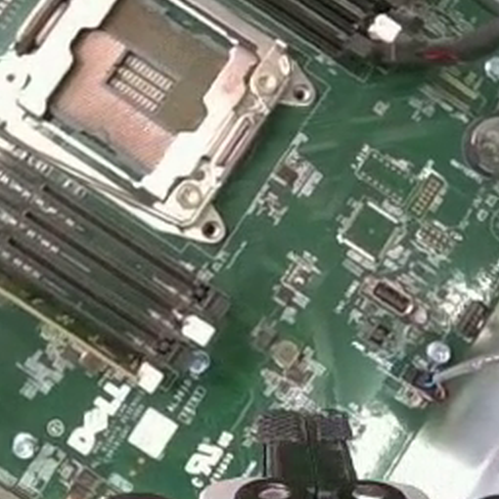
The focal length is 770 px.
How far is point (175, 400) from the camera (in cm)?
25.7
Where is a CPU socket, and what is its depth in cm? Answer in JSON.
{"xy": [134, 79], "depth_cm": 26.1}
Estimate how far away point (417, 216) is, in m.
0.267
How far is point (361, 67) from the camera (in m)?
0.268
